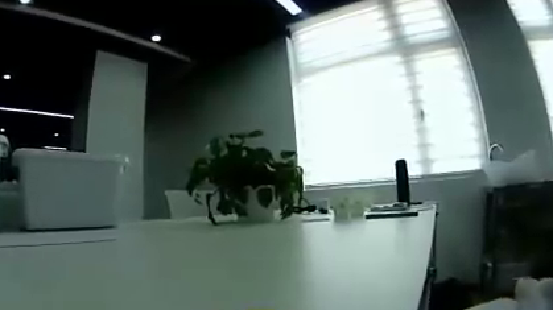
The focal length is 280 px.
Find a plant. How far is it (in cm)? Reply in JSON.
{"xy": [236, 166], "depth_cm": 94.5}
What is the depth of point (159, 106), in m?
4.083
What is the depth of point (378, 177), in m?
2.139
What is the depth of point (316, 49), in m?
2.525
